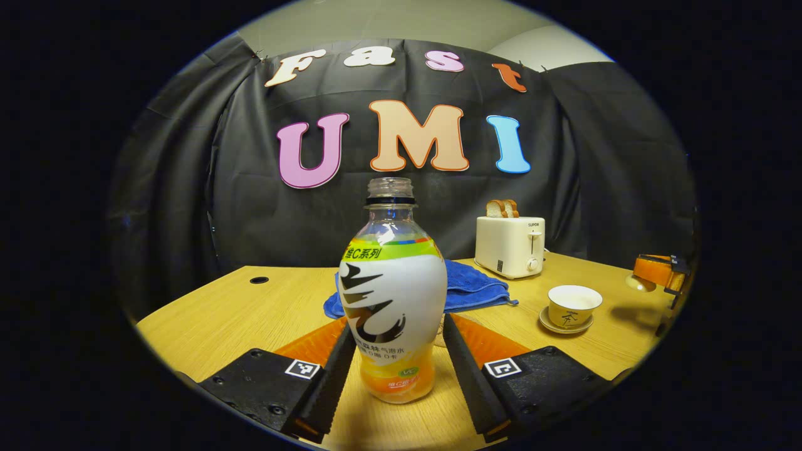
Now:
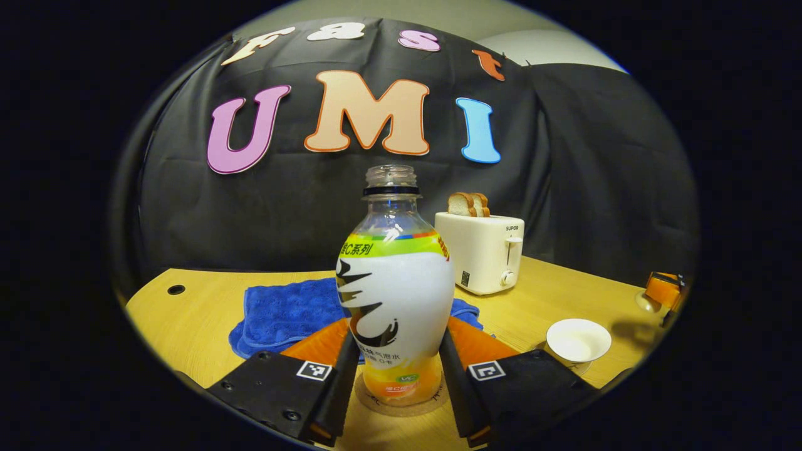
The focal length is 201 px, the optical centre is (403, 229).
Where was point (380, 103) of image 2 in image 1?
[425, 128]
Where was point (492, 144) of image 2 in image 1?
[522, 155]
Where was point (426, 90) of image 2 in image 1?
[460, 113]
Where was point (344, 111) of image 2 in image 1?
[398, 137]
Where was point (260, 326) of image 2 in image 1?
hidden
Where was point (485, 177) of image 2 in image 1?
[518, 186]
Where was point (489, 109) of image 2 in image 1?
[516, 123]
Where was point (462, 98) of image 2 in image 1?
[492, 116]
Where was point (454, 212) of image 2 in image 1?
[491, 215]
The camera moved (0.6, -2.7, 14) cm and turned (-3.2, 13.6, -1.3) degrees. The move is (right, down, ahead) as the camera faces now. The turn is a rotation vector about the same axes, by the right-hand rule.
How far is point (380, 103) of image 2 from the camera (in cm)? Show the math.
Match in image 1: (425, 128)
Lens distortion: too large to triangulate
Depth by eye ≈ 50.4 cm
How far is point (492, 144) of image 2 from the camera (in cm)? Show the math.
Match in image 1: (522, 155)
Lens distortion: too large to triangulate
Depth by eye ≈ 66.6 cm
